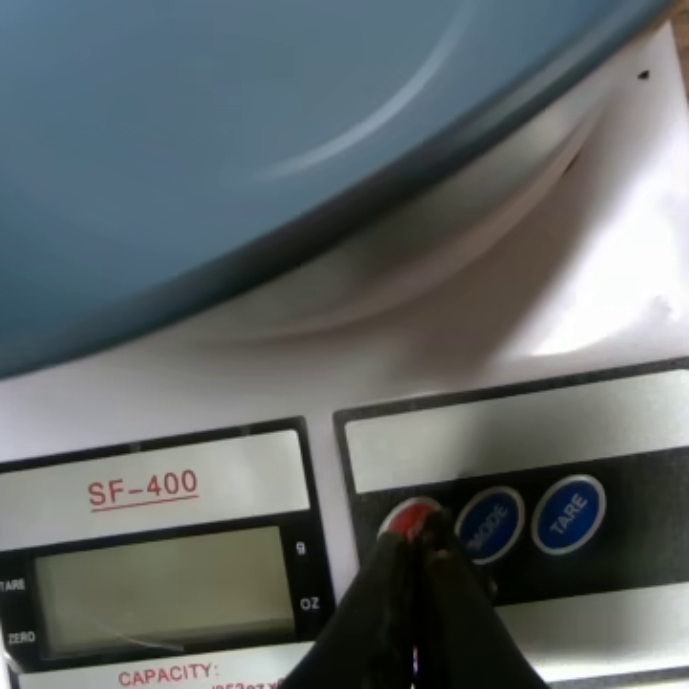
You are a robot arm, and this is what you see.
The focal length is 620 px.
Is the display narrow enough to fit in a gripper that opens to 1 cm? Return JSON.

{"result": false}

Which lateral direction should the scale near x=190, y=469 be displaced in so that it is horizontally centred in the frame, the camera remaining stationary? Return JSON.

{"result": "right"}

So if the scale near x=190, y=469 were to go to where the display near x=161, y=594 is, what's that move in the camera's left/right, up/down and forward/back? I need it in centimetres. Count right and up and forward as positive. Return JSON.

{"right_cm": -0.6, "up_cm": -2.4, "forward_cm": 0.1}

